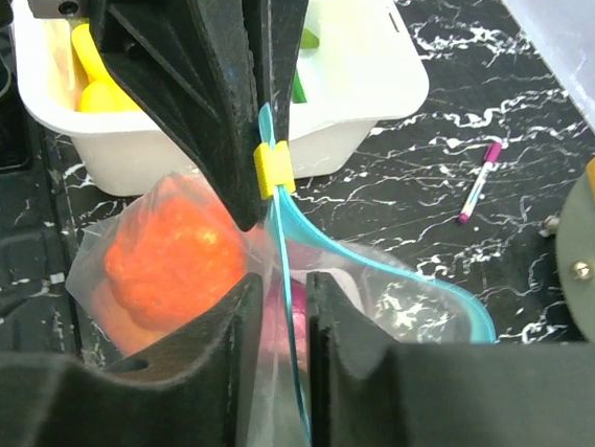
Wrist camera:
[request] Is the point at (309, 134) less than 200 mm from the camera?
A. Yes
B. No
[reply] B.
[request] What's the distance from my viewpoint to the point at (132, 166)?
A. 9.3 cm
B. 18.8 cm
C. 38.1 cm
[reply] C.
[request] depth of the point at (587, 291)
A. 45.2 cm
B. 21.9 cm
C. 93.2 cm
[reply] A.
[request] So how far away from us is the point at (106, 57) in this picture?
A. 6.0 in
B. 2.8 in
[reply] A.
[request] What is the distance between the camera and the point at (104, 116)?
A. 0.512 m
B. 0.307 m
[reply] B.
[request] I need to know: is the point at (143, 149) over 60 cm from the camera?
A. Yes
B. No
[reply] B.
